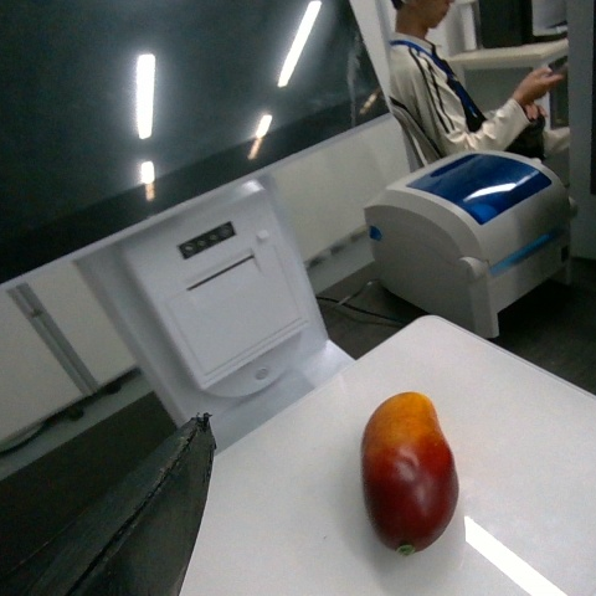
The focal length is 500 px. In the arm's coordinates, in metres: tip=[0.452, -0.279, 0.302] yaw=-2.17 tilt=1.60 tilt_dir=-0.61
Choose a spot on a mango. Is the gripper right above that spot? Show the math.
Mango: at (410, 471)
Spot straight below the gripper: below the image
Offset right in the image ≈ -0.019 m
Offset up in the image ≈ 0.145 m
Image right, in the arm's axes = (cos(yaw), sin(yaw)) = (cos(-2.17), sin(-2.17)) = (-0.564, -0.826)
Image up, in the arm's axes = (-sin(yaw), cos(yaw)) = (0.826, -0.564)
Move = offset right · image right + offset up · image up = -0.019 · (-0.564, -0.826) + 0.145 · (0.826, -0.564) = (0.130, -0.066) m
Target = tip + move = (0.452, -0.279) + (0.130, -0.066) = (0.582, -0.345) m
Length of the move = √(0.130² + (-0.066)²) = 0.146 m
Lined up (within 0.02 m)? 0.146 ≥ 0.02, so no
